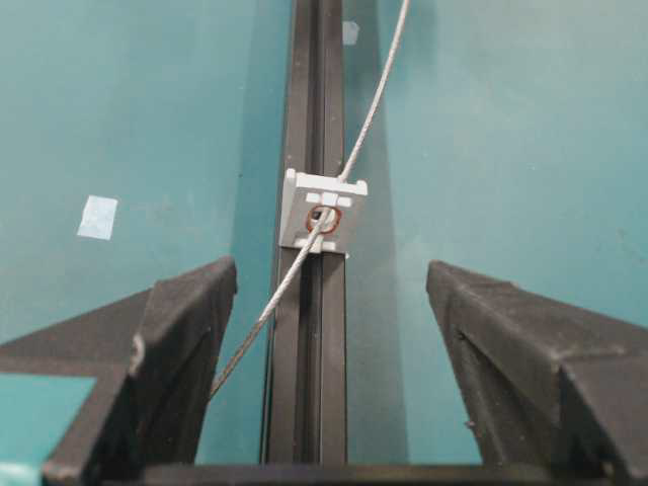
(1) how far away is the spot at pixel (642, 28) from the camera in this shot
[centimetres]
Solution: The spot at pixel (642, 28) sits about 36.9 cm away.
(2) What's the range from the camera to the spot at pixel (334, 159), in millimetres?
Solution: The spot at pixel (334, 159) sits about 215 mm away.
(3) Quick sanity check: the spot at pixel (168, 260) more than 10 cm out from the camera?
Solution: Yes.
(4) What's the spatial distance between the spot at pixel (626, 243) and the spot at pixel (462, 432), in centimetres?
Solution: ~11.7 cm
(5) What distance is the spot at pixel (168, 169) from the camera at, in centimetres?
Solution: Roughly 24.6 cm from the viewpoint.
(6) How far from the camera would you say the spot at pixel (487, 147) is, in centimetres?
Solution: It's about 28.8 cm away.
